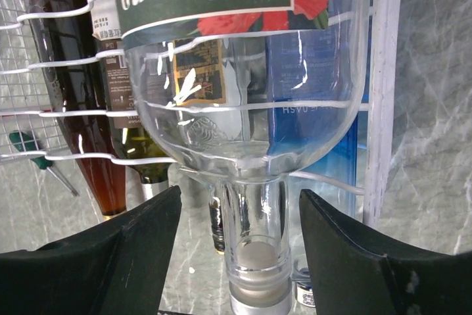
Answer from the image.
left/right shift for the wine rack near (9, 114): Left: 9.8 in.
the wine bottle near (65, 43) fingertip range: 10.3 in.
